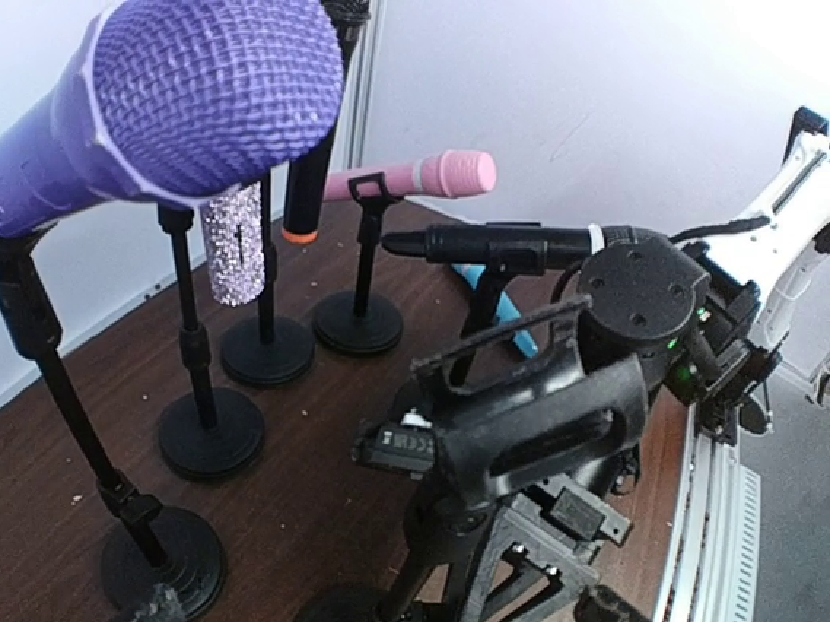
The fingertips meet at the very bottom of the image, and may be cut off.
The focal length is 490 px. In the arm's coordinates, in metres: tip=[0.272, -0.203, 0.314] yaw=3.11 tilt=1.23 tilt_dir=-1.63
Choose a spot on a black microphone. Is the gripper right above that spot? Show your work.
Black microphone: at (299, 175)
Spot straight below the gripper: below the picture
Offset right in the picture ≈ -0.064 m
Offset up in the picture ≈ 0.354 m
Picture right, in the arm's axes = (cos(yaw), sin(yaw)) = (cos(3.11), sin(3.11)) = (-1.000, 0.032)
Picture up, in the arm's axes = (-sin(yaw), cos(yaw)) = (-0.032, -1.000)
Move = offset right * picture right + offset up * picture up = -0.064 * (-1.000, 0.032) + 0.354 * (-0.032, -1.000) = (0.053, -0.356) m
Goal = tip + move = (0.272, -0.203) + (0.053, -0.356) = (0.325, -0.559) m
Distance to move = sqrt(0.053^2 + (-0.356)^2) = 0.360 m
Lined up (within 0.02 m)? 0.360 >= 0.02, so no
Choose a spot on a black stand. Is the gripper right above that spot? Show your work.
Black stand: at (212, 429)
Spot straight below the gripper: below the picture
Offset right in the picture ≈ -0.143 m
Offset up in the picture ≈ 0.255 m
Picture right, in the arm's axes = (cos(yaw), sin(yaw)) = (cos(3.11), sin(3.11)) = (-1.000, 0.032)
Picture up, in the arm's axes = (-sin(yaw), cos(yaw)) = (-0.032, -1.000)
Move = offset right * picture right + offset up * picture up = -0.143 * (-1.000, 0.032) + 0.255 * (-0.032, -1.000) = (0.135, -0.260) m
Goal = tip + move = (0.272, -0.203) + (0.135, -0.260) = (0.407, -0.463) m
Distance to move = sqrt(0.135^2 + (-0.260)^2) = 0.293 m
Lined up (within 0.02 m)? 0.293 >= 0.02, so no
